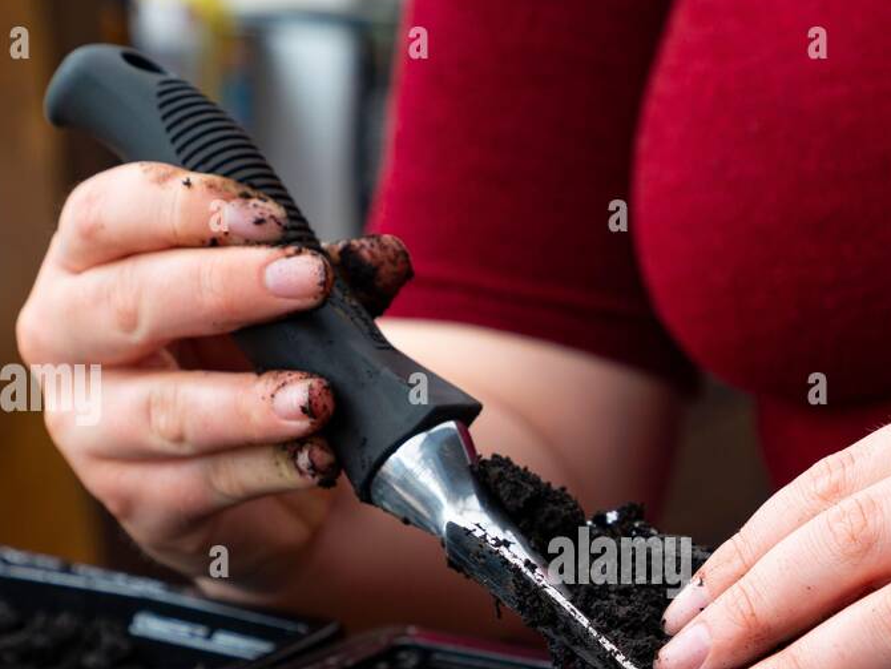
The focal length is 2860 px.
Prompt: Camera distance of the trowel blade? A rough figure will do. Answer in a sentence.
Response: The camera sees the trowel blade at a depth of 55 cm.

Prompt: Camera distance of the ribbed rubber grip? A rough figure will do. Answer in a sentence.
Response: The camera sees the ribbed rubber grip at a depth of 62 cm.

Prompt: Camera distance of point (866, 611)? A rough figure will do. Answer in a sentence.
Response: The camera sees point (866, 611) at a depth of 52 cm.

Prompt: Camera distance of point (85, 635)? A rough figure will do. Answer in a sentence.
Response: The camera sees point (85, 635) at a depth of 75 cm.

Prompt: Camera distance of point (492, 306)? A rough figure will do. Answer in a sentence.
Response: The camera sees point (492, 306) at a depth of 78 cm.

